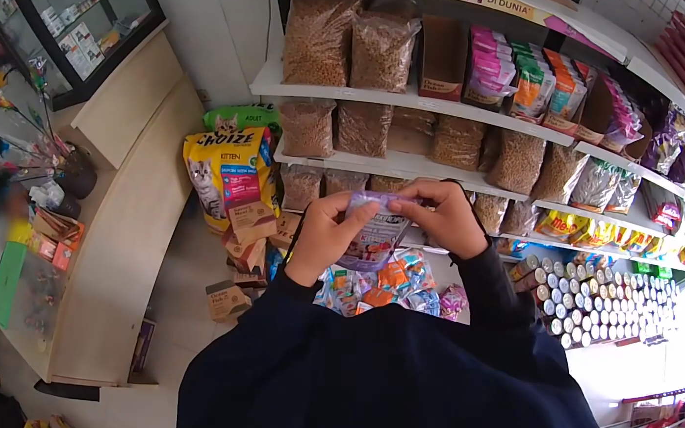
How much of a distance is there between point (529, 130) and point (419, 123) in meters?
0.378

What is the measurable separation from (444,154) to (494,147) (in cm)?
16.4

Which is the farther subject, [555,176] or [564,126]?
[555,176]

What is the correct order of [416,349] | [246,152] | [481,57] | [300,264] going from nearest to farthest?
[416,349], [300,264], [481,57], [246,152]

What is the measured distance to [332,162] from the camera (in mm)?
948

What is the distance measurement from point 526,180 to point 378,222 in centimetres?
68.8

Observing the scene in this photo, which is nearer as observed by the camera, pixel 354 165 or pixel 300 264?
pixel 300 264

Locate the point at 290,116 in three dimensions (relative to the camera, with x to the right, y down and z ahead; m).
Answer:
(-0.149, -0.286, 0.847)

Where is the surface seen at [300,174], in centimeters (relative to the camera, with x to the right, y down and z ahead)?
(-14.7, -13.7, 105.1)

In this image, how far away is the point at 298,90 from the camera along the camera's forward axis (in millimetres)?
688

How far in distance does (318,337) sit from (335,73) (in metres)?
0.548

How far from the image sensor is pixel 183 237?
4.580 feet

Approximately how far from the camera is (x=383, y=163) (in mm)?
928

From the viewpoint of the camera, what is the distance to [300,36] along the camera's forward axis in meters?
0.578

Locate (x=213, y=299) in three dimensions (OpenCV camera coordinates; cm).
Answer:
(-52.6, 34.2, 112.3)

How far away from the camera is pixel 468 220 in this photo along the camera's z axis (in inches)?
12.90

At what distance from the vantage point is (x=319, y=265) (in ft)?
1.125

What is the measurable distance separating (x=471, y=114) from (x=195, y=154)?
1.032 metres

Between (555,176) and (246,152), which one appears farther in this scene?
(246,152)

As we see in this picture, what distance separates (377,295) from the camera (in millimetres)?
1266

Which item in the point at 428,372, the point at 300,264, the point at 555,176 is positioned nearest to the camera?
the point at 428,372

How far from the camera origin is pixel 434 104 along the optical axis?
2.177 feet

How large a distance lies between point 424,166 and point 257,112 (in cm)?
74.7
